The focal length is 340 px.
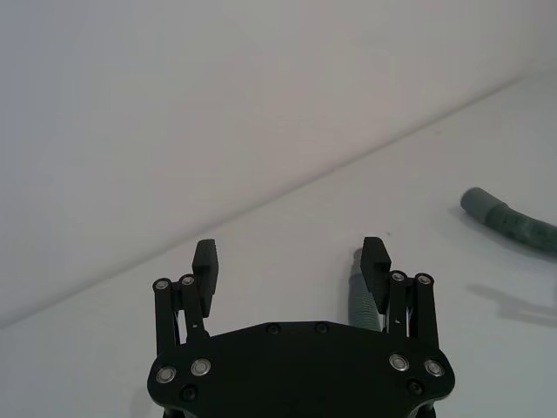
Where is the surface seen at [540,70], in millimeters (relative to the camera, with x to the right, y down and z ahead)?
(522, -278, 673)

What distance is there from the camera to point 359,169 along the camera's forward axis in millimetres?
485

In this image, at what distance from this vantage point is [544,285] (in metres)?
0.28

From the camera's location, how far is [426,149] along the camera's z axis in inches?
20.29

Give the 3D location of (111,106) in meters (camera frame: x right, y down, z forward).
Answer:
(-0.147, -0.092, 0.302)

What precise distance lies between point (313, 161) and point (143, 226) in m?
0.23

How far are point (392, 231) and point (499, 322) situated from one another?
13.1 centimetres

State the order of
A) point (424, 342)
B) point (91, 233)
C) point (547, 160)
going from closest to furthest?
1. point (424, 342)
2. point (91, 233)
3. point (547, 160)

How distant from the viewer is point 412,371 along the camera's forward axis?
3.49 inches

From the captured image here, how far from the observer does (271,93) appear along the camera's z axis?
0.39m

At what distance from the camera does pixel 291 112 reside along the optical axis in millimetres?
416

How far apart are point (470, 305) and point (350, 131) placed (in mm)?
286

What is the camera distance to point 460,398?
216 mm

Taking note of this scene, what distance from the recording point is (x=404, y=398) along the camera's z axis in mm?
82

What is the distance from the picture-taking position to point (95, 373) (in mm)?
255

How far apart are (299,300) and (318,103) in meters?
0.26

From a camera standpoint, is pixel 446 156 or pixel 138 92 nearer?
pixel 138 92

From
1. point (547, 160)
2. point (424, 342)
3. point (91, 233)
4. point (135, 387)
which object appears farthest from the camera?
point (547, 160)

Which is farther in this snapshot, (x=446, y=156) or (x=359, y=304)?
(x=446, y=156)

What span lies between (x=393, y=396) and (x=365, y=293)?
21.9 cm

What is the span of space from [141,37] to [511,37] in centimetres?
62.1

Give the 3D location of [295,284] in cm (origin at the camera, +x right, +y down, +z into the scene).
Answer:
(1.6, 6.7, 31.2)

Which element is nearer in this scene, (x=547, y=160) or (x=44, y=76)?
(x=44, y=76)
